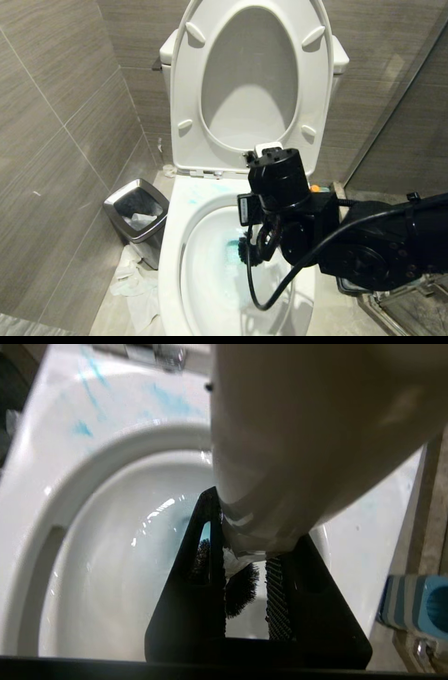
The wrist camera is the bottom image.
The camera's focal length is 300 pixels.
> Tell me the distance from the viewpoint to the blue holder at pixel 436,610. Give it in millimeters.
approximately 566mm
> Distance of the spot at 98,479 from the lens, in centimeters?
approximately 32.0cm
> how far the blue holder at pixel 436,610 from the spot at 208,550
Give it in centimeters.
approximately 63.8cm
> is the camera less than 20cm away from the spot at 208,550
yes
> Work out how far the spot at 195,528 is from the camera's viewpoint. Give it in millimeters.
approximately 101mm
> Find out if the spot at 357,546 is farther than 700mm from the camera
no
